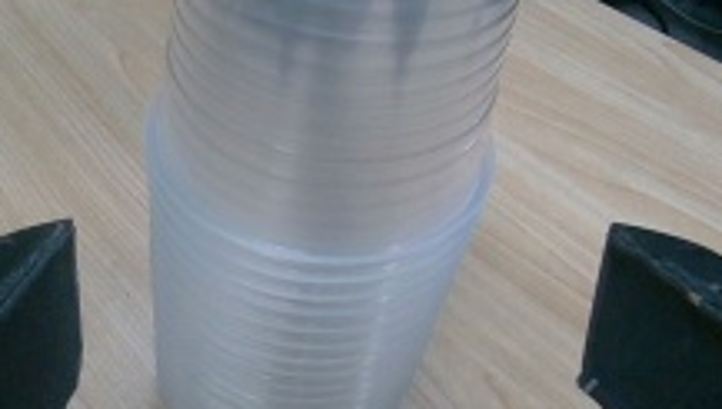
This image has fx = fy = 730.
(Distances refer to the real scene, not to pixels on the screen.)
Q1. How far is the spot at pixel (507, 340) away from the spot at pixel (11, 217)?
A1. My estimate is 0.171 m.

Q2. Need depth of the spot at pixel (507, 340) from the camera.
A2. 0.238 m.

Q3. Which would the camera see as farther away: the spot at pixel (11, 217) or the spot at pixel (400, 320)?
A3. the spot at pixel (11, 217)

Q4. Does the spot at pixel (14, 347) fall at a range of less than 0.2 m from the camera?
A4. Yes

Q5. Which lies at the greater depth: the spot at pixel (534, 234) or the spot at pixel (517, 377)?
A5. The spot at pixel (534, 234), I'd say.

